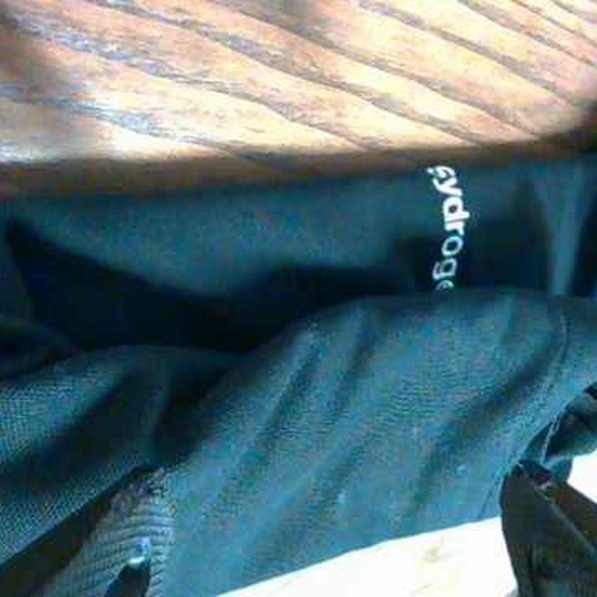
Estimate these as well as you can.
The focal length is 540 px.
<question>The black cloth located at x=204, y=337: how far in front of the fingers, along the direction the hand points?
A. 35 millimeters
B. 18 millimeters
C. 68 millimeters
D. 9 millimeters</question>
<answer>C</answer>
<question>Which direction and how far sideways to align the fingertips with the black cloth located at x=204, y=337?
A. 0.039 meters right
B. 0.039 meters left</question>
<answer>B</answer>
